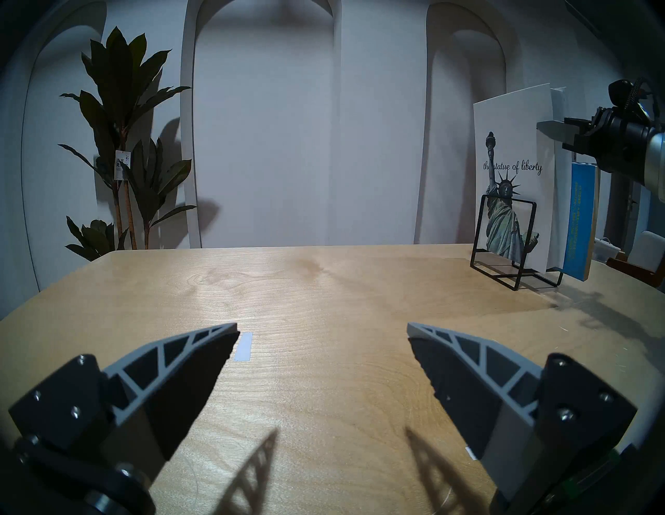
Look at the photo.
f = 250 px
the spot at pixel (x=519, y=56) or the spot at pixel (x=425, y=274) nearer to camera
The spot at pixel (x=425, y=274)
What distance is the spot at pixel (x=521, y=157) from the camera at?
13.4 inches
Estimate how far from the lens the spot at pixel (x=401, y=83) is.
50.1 inches
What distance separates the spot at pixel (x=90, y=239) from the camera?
34.9 inches
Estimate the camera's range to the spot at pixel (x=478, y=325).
10.9 inches
